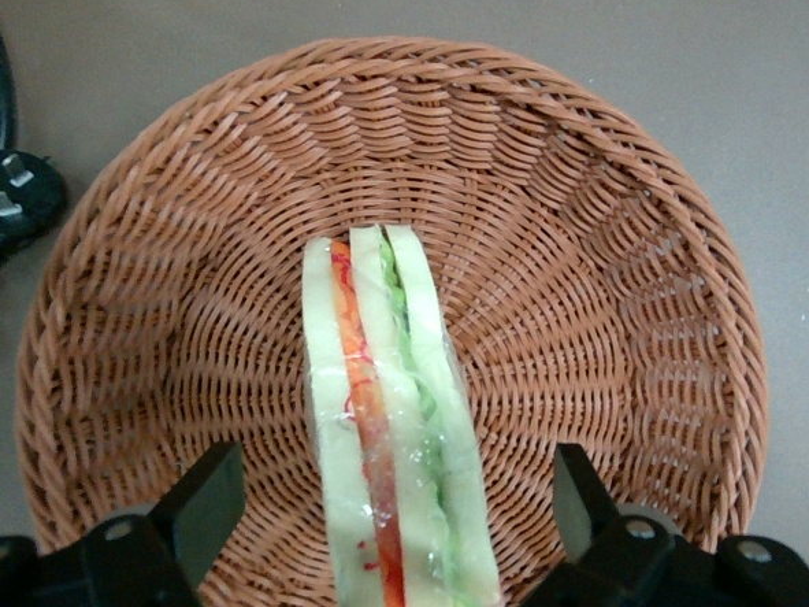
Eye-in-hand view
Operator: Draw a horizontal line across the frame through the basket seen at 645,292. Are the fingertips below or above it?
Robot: The fingertips appear below the basket seen at 645,292 in the frame.
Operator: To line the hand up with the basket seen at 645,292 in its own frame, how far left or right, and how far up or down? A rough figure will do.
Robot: The gripper should go 10 cm right and 4 cm up.
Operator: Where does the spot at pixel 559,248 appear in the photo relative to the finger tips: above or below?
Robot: The spot at pixel 559,248 appears above the finger tips in the photo.
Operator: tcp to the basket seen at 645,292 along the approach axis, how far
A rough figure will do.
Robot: About 8 cm, forward only.
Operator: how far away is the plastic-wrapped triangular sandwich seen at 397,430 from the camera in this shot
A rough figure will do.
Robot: About 17 cm from the camera.
